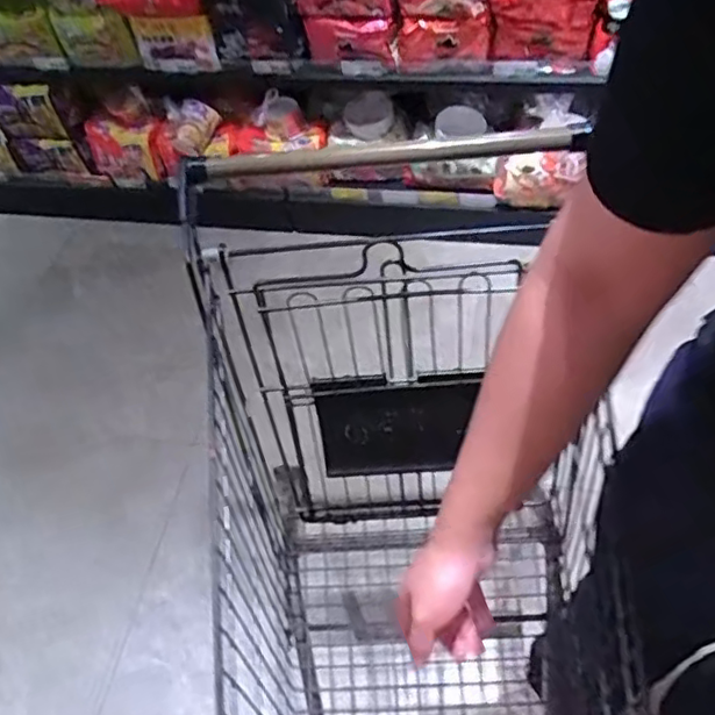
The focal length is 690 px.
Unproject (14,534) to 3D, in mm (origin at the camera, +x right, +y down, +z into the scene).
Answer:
(-678, 348, 1392)

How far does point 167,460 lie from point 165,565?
21.6 cm

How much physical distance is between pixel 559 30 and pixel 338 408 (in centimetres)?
93.2

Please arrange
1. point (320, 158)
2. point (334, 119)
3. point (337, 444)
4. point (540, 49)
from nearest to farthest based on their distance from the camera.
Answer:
point (320, 158), point (337, 444), point (540, 49), point (334, 119)

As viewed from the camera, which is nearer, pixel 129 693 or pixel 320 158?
pixel 320 158

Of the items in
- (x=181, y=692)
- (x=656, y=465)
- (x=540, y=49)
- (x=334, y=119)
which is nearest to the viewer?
(x=656, y=465)

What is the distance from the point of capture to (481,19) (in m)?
1.33

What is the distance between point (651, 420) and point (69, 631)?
112.1 centimetres

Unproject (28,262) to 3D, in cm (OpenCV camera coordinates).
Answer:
(-84.2, -24.5, 177.2)

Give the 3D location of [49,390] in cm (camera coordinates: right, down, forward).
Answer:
(-70.2, 7.3, 158.9)

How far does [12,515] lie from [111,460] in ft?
0.69

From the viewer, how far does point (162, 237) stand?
1.83 metres

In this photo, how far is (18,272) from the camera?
176.0cm

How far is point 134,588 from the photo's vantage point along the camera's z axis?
1338mm

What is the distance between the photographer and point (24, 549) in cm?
137.7

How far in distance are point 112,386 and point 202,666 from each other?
0.66 meters

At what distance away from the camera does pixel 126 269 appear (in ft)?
5.84

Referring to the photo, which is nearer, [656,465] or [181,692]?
[656,465]

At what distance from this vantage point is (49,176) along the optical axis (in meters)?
1.75

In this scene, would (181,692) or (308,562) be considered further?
(181,692)

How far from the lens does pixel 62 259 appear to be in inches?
70.52

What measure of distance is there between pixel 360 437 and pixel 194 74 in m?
1.04

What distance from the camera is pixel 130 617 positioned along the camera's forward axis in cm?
130.5
